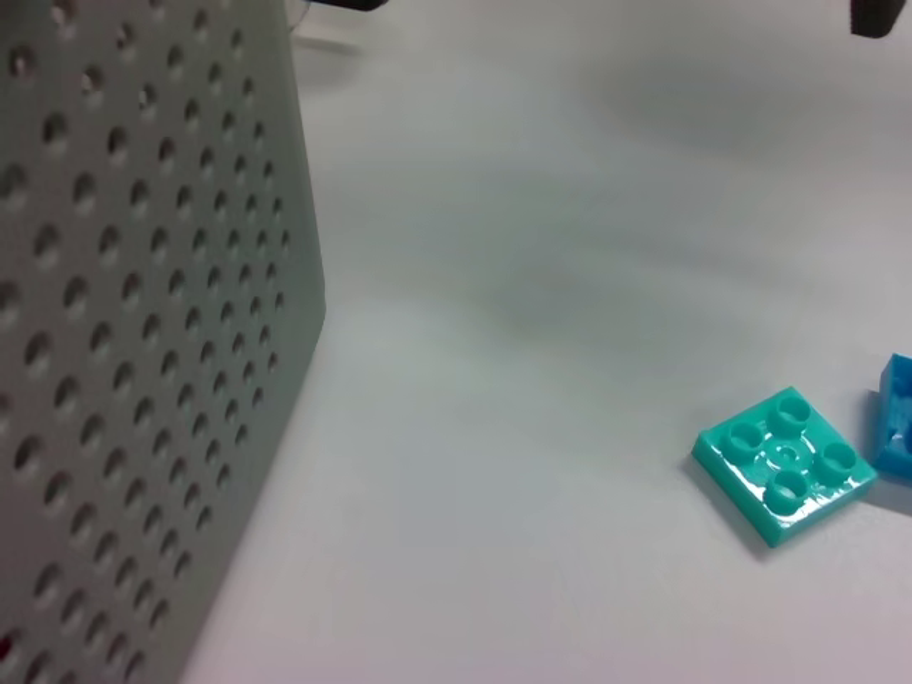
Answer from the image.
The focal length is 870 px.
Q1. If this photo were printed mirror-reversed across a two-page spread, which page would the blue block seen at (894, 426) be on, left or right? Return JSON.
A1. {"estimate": "left"}

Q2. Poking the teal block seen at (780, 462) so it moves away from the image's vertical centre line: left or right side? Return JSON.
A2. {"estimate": "left"}

